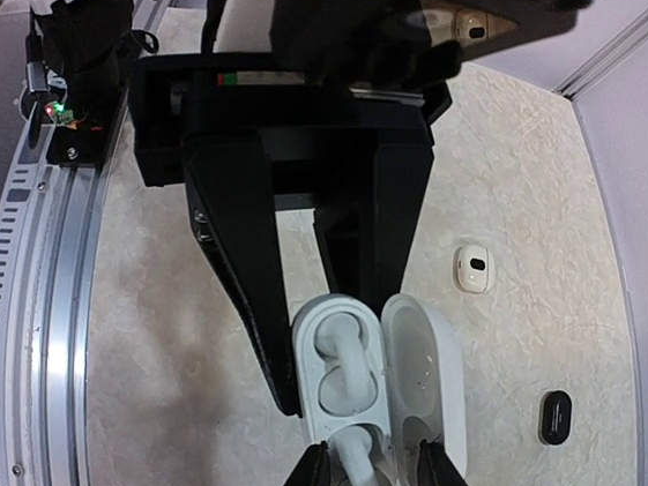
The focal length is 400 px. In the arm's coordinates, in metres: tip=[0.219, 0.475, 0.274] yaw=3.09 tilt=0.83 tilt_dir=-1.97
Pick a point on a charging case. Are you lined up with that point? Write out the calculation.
Charging case: pixel (411, 346)
Where the gripper would land if lowered straight down: (374, 461)
Error right in the image ≈ 0.008 m
Error up in the image ≈ 0.030 m
Image right, in the arm's axes = (cos(yaw), sin(yaw)) = (cos(3.09), sin(3.09)) = (-0.999, 0.052)
Image up, in the arm's axes = (-sin(yaw), cos(yaw)) = (-0.052, -0.999)
Move = error right * image right + error up * image up = 0.008 * (-0.999, 0.052) + 0.030 * (-0.052, -0.999) = (-0.010, -0.030) m
Goal = tip + move = (0.219, 0.475) + (-0.010, -0.030) = (0.209, 0.445) m
Length of the move = sqrt((-0.010)^2 + (-0.030)^2) = 0.032 m
Lined up (within 0.02 m)? 0.032 >= 0.02, so no
